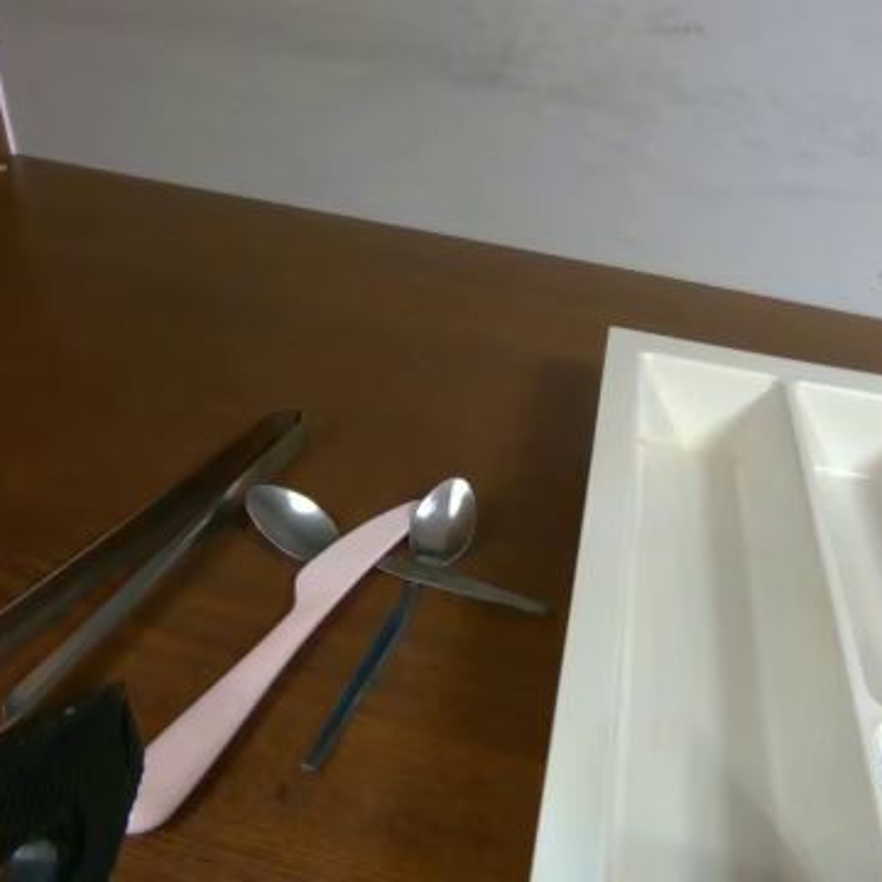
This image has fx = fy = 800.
In top-left-origin pixel coordinates, is the y of the pale pink utensil at (182, 750) minus the y of the spoon at (444, 523) negative or positive? Positive.
Suppose a calibration error shifted a marker from the pale pink utensil at (182, 750) to the spoon at (444, 523). In which direction is the shift, right or left? Right.
With x counting up from the image's left edge, would assigning the spoon at (444, 523)'s x to the pale pink utensil at (182, 750) by mistake give an x that is too large or too small? Too large.
